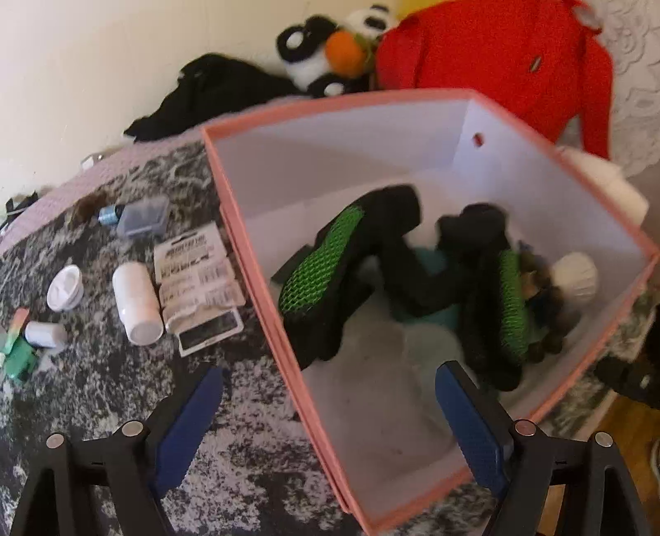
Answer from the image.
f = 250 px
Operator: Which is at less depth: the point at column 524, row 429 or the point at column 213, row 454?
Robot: point at column 524, row 429
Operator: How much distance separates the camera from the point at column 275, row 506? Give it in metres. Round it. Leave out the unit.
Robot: 0.16
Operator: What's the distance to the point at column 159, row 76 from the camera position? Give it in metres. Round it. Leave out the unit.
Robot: 0.45
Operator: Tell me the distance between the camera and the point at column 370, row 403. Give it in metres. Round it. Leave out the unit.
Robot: 0.20
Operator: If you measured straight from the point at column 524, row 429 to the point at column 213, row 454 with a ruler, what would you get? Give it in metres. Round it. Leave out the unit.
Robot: 0.21
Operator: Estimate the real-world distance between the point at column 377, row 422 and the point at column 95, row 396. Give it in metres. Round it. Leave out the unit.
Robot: 0.27
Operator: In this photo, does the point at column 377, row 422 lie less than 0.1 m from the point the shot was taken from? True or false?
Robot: false
